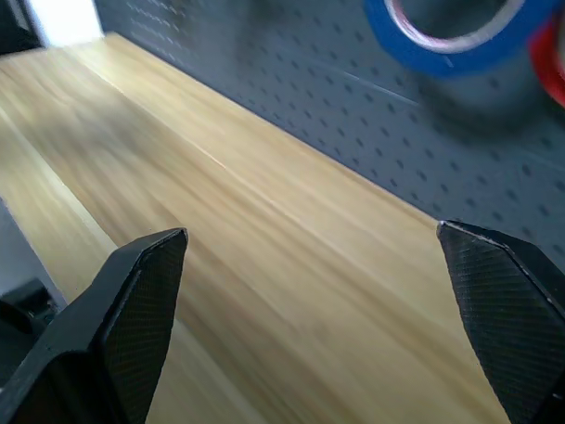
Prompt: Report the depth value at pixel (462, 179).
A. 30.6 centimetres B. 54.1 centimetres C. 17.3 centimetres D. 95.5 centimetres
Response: A

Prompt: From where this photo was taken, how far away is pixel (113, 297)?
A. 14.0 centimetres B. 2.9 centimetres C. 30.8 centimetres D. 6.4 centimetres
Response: D

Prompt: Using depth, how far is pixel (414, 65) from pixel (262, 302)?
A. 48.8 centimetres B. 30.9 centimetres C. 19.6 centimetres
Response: C

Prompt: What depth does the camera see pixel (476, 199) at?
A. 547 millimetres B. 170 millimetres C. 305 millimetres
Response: C

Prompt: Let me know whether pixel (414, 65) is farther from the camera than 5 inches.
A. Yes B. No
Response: A

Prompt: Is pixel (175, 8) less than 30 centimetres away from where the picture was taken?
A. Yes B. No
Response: B

